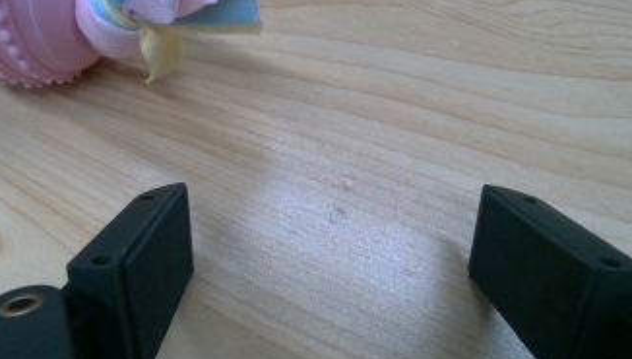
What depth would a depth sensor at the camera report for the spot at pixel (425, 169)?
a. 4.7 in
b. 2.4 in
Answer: a
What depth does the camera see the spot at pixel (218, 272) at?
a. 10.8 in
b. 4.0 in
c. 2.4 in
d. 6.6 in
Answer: b
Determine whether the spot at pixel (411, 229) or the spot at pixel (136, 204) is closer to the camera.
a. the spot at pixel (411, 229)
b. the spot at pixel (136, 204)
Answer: b
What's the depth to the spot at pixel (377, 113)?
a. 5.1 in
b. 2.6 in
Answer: a
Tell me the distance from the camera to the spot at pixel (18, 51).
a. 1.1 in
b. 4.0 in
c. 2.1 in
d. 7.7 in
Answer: b
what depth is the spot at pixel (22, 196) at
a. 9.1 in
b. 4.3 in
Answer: b
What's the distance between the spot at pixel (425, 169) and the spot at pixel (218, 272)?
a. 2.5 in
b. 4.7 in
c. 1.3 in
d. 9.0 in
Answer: a
